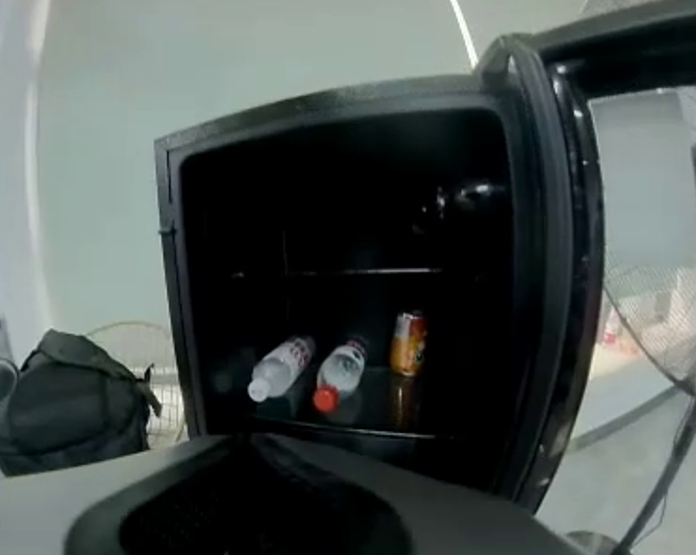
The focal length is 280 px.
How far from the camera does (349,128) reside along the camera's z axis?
0.263 meters

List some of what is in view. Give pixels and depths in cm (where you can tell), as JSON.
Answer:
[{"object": "can", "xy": [406, 345], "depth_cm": 51.9}, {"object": "clear bottle", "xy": [284, 368]}]

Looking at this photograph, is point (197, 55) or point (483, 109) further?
point (197, 55)

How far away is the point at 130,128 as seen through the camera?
0.737m

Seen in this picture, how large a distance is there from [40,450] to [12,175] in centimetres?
106.0

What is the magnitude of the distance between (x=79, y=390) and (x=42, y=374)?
148mm

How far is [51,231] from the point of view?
68.9cm

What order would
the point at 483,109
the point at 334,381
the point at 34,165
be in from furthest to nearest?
the point at 34,165
the point at 334,381
the point at 483,109

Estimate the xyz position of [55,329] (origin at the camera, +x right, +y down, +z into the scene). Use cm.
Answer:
(-115.8, 20.3, 73.0)

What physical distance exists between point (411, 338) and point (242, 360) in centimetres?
29.6

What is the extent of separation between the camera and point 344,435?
14.30 inches

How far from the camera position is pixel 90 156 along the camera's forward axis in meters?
0.707

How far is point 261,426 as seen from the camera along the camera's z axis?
0.364 metres

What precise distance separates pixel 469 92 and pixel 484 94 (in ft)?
0.043

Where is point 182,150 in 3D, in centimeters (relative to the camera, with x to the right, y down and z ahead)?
(-16.7, -14.2, 25.5)

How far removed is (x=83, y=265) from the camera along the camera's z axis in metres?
0.741

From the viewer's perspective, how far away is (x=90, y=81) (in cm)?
66.7

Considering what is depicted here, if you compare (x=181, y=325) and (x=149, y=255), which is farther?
(x=149, y=255)
